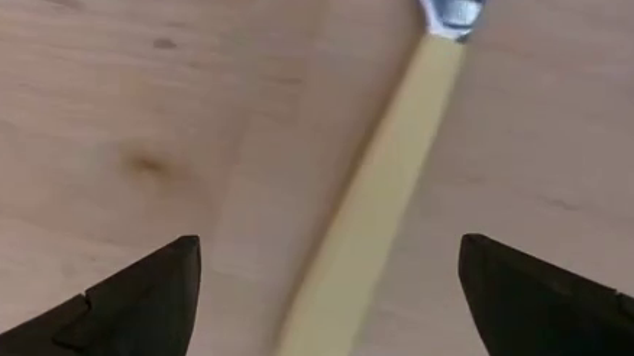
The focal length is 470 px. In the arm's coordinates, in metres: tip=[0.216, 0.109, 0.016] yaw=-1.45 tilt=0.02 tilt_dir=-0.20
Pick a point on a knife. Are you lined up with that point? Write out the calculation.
Knife: at (375, 206)
Spot straight below the gripper: (320, 209)
Gap right in the picture ≈ 0.016 m
Gap up in the picture ≈ 0.001 m
Picture right, in the arm's axes = (cos(yaw), sin(yaw)) = (cos(-1.45), sin(-1.45)) = (0.121, -0.993)
Picture up, in the arm's axes = (-sin(yaw), cos(yaw)) = (0.993, 0.121)
Move = gap right × picture right + gap up × picture up = 0.016 × (0.121, -0.993) + 0.001 × (0.993, 0.121) = (0.003, -0.016) m
Target = tip + move = (0.216, 0.109) + (0.003, -0.016) = (0.219, 0.093) m
Distance to move = √(0.003² + (-0.016)²) = 0.016 m
Lined up (within 0.02 m)? 0.016 < 0.02, so yes
